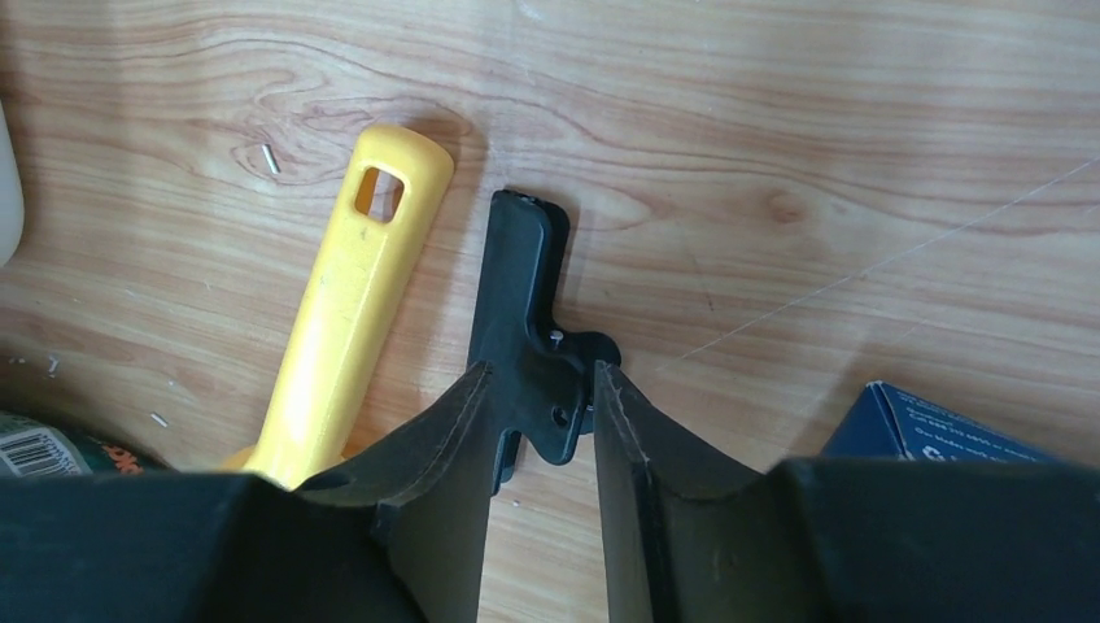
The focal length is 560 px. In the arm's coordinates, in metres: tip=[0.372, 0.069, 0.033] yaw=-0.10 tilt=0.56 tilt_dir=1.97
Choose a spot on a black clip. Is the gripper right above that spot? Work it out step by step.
Black clip: at (544, 357)
Going straight down, the gripper lands at: (527, 368)
Error right in the picture ≈ 0.005 m
Error up in the picture ≈ 0.004 m
Picture right, in the arm's axes = (cos(yaw), sin(yaw)) = (cos(-0.10), sin(-0.10)) = (0.995, -0.100)
Picture up, in the arm's axes = (-sin(yaw), cos(yaw)) = (0.100, 0.995)
Move = error right × picture right + error up × picture up = 0.005 × (0.995, -0.100) + 0.004 × (0.100, 0.995) = (0.005, 0.003) m
Goal = tip + move = (0.372, 0.069) + (0.005, 0.003) = (0.377, 0.072) m
Length of the move = √(0.005² + 0.003²) = 0.006 m
Lined up (within 0.02 m)? 0.006 < 0.02, so yes
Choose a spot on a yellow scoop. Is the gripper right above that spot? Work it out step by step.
Yellow scoop: at (369, 252)
Going straight down, the gripper lands at: (527, 368)
Error right in the picture ≈ -0.037 m
Error up in the picture ≈ 0.034 m
Picture right, in the arm's axes = (cos(yaw), sin(yaw)) = (cos(-0.10), sin(-0.10)) = (0.995, -0.100)
Picture up, in the arm's axes = (-sin(yaw), cos(yaw)) = (0.100, 0.995)
Move = error right × picture right + error up × picture up = -0.037 × (0.995, -0.100) + 0.034 × (0.100, 0.995) = (-0.033, 0.038) m
Goal = tip + move = (0.372, 0.069) + (-0.033, 0.038) = (0.339, 0.107) m
Length of the move = √((-0.033)² + 0.038²) = 0.050 m
Lined up (within 0.02 m)? 0.050 ≥ 0.02, so no
